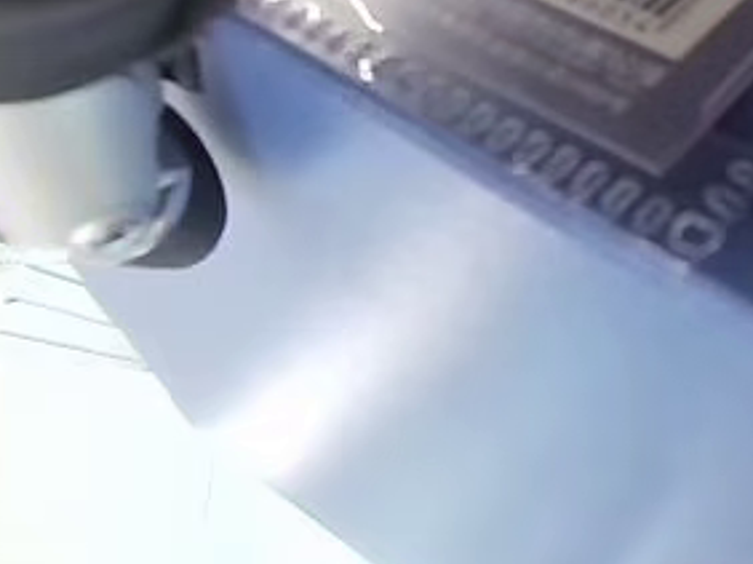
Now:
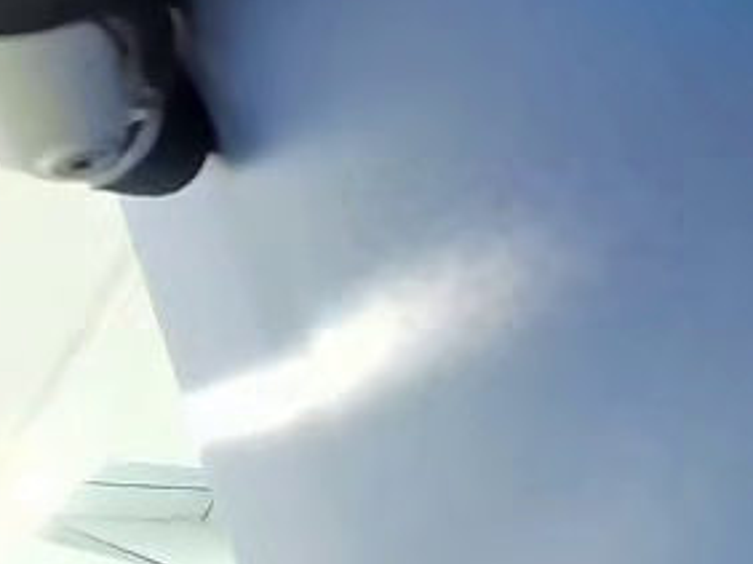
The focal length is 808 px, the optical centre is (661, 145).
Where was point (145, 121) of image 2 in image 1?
on the gripper
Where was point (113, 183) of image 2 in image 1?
on the gripper
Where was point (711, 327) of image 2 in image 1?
out of view
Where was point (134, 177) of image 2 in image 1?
on the gripper
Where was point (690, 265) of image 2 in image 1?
out of view
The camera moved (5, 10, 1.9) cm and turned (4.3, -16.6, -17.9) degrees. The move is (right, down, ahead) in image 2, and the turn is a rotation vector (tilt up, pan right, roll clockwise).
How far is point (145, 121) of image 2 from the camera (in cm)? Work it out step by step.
In image 1: it moves with the camera, so can't triangulate
Estimated depth ≈ 8.6 cm
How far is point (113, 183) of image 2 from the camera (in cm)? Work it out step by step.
In image 1: it moves with the camera, so can't triangulate
Estimated depth ≈ 8.7 cm
